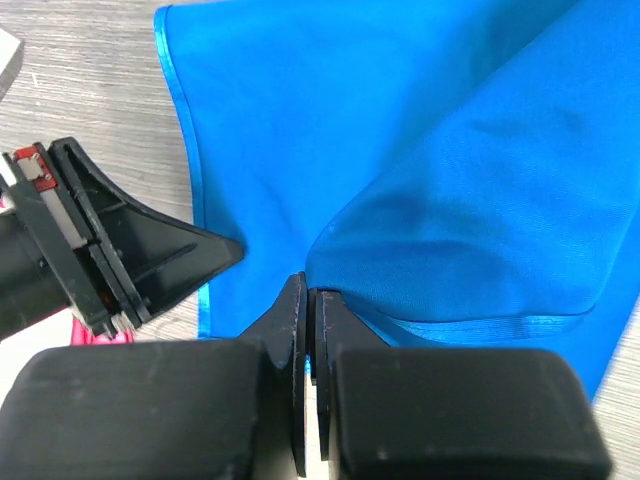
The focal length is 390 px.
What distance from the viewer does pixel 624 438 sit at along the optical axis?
214mm

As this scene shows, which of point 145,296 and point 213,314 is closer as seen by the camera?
point 145,296

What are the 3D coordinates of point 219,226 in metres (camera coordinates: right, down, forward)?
(-0.071, -0.009, 0.272)

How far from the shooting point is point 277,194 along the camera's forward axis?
247mm

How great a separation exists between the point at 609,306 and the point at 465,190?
106mm

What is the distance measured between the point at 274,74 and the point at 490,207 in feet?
0.462

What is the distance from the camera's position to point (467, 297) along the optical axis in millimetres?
154

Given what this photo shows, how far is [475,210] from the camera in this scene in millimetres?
157

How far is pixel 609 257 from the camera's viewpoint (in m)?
0.164

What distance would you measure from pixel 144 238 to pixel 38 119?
18.8cm

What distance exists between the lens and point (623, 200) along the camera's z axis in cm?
15.7

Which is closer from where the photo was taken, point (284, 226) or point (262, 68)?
point (262, 68)

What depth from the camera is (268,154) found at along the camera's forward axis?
0.790 ft

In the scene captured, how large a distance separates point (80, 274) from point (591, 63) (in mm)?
228

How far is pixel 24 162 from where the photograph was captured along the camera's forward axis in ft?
0.545

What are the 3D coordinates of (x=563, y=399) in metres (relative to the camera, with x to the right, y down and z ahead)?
(0.019, 0.013, 0.031)

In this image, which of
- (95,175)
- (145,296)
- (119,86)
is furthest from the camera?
(119,86)

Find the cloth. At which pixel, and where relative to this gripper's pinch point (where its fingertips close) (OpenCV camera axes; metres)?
[470, 200], offset (0.063, -0.034, 0.008)
